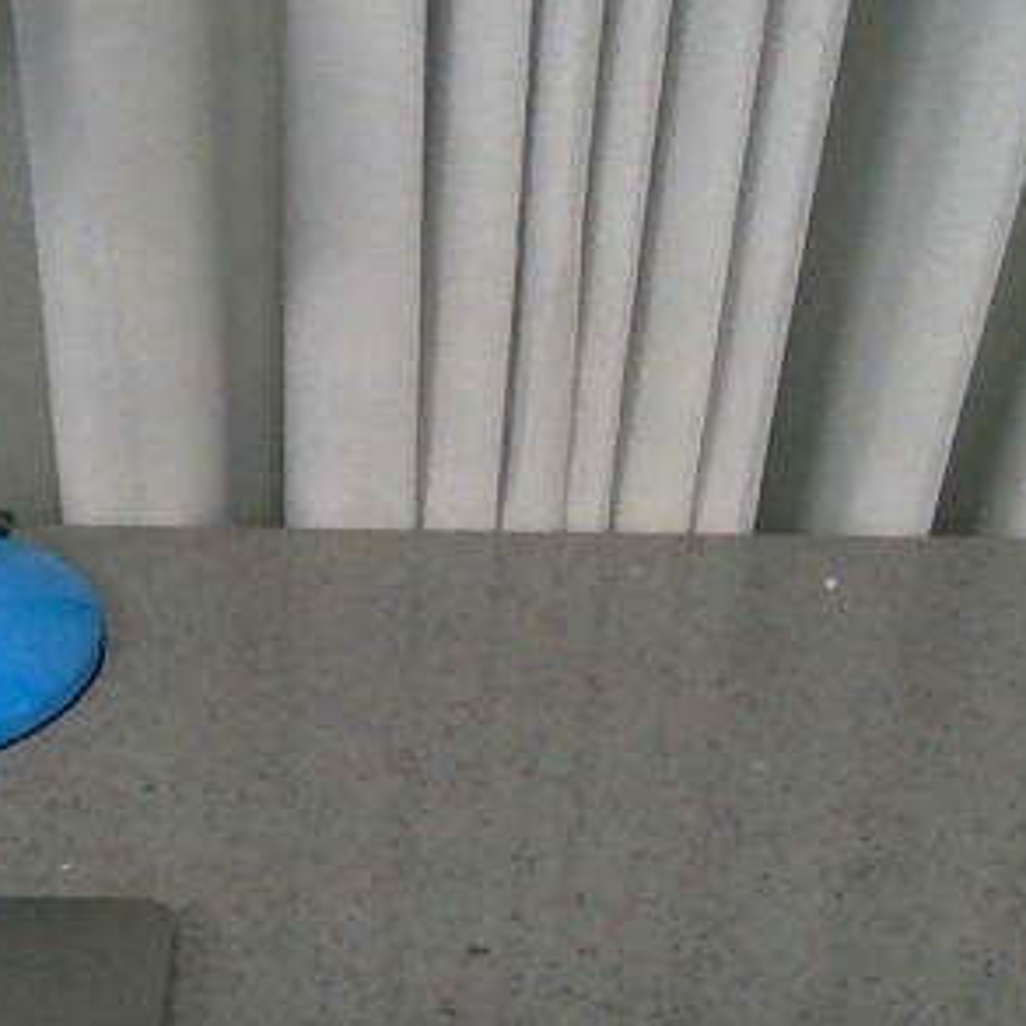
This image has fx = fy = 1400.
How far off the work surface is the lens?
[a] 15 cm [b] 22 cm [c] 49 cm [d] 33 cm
d
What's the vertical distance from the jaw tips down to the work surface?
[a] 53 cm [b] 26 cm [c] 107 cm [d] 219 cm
b
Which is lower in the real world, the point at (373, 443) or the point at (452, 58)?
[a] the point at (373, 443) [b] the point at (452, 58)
a
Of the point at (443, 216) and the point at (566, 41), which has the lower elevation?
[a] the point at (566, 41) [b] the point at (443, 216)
b
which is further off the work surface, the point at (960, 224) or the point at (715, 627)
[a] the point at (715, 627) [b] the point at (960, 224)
b
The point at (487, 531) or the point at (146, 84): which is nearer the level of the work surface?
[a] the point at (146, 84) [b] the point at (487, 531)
b
